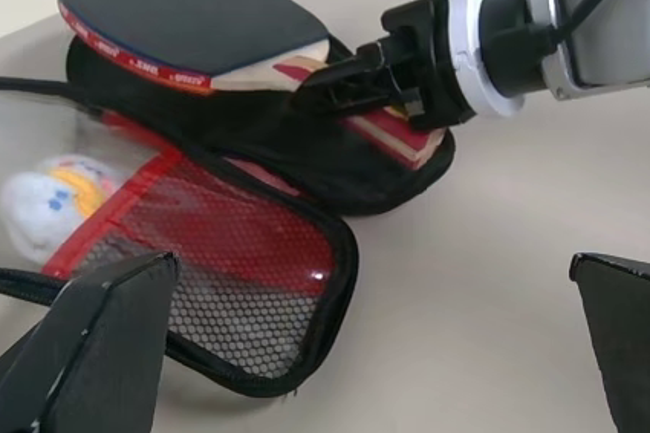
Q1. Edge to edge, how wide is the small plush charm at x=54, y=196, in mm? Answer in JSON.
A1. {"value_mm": 52}

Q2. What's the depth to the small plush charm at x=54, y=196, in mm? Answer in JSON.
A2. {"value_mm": 259}

